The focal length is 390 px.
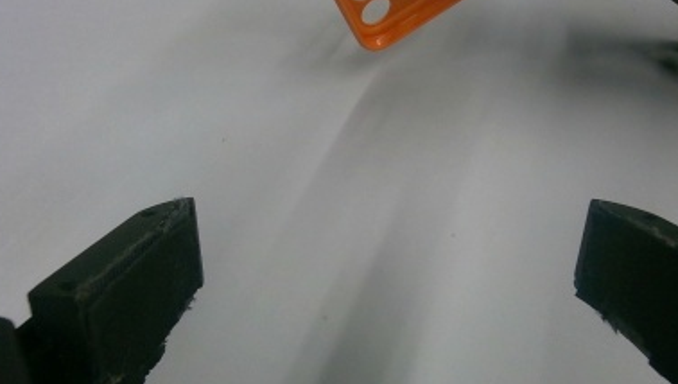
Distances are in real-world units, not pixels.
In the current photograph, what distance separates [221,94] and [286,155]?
0.182ft

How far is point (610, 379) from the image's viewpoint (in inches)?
6.36

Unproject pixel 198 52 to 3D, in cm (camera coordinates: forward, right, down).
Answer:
(23.5, -8.4, -8.3)

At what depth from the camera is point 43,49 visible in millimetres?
225

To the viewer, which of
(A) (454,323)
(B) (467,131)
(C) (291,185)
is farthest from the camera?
(B) (467,131)

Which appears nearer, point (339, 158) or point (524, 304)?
point (524, 304)

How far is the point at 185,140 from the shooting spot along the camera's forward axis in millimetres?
202

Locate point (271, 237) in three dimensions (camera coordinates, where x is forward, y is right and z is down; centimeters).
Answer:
(18.0, -3.1, 2.1)

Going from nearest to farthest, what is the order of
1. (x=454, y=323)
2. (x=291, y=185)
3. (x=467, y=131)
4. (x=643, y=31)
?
(x=454, y=323)
(x=291, y=185)
(x=467, y=131)
(x=643, y=31)

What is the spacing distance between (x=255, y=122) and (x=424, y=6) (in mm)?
107

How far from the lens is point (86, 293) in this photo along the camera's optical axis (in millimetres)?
58

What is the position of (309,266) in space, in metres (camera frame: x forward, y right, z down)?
(0.175, -0.013, 0.033)

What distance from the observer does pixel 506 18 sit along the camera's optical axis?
282mm

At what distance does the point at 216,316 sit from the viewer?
161 mm

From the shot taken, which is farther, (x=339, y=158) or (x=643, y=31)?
(x=643, y=31)

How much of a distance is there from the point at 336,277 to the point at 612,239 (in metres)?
0.116

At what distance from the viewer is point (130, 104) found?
21.1 cm

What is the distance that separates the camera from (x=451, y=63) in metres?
0.252

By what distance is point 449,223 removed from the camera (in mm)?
192

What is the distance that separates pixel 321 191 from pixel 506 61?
0.534 feet

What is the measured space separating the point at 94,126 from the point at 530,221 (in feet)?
0.750

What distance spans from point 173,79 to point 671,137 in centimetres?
30.7
